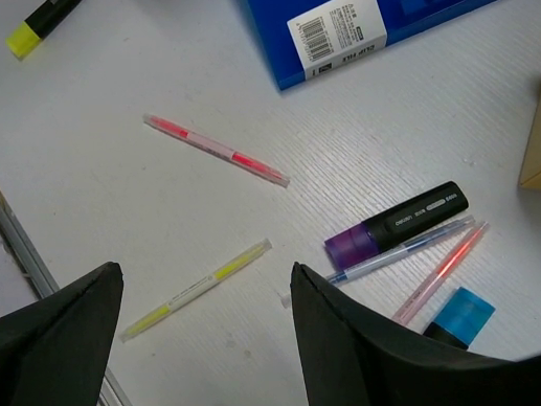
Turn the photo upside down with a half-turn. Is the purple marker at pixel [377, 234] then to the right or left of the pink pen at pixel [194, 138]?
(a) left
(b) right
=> (a)
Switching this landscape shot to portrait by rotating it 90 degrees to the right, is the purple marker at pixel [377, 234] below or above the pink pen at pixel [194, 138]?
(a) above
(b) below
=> (b)
